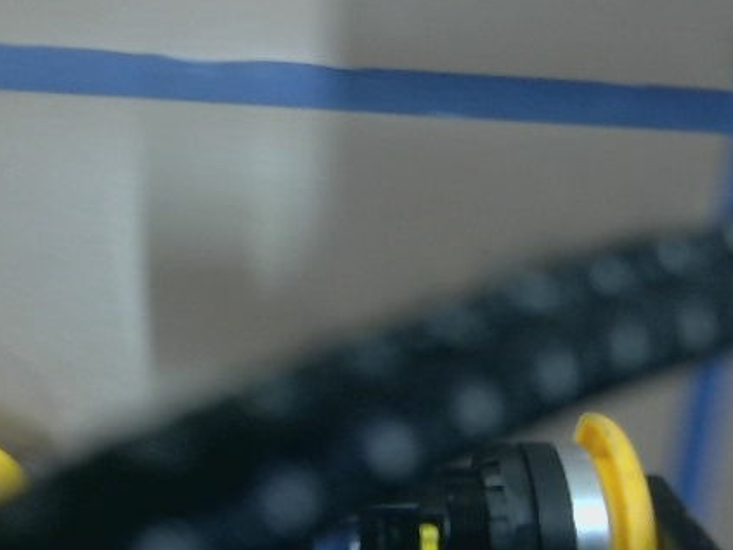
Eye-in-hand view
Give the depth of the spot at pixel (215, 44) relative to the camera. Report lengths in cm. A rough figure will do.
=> Close to 17 cm.
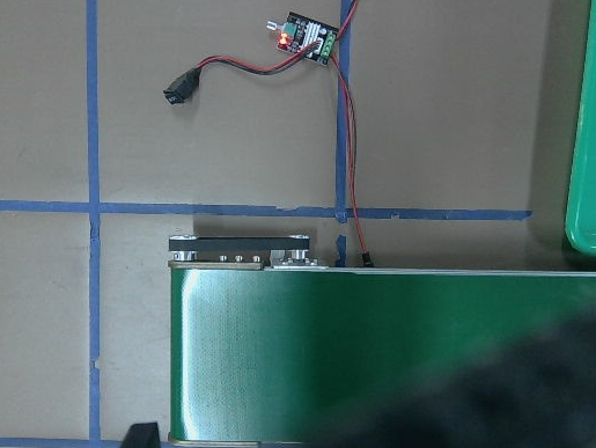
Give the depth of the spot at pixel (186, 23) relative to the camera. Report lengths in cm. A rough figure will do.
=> Close to 51 cm.
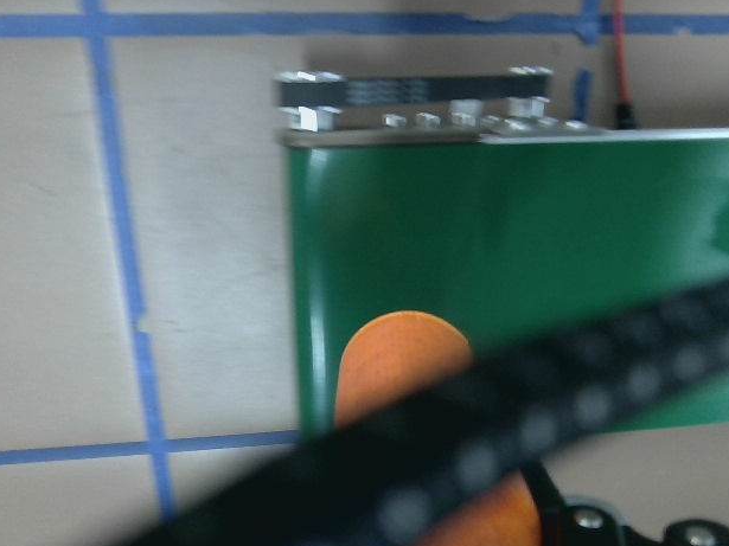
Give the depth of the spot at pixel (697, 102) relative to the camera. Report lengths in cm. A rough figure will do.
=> Close to 30 cm.
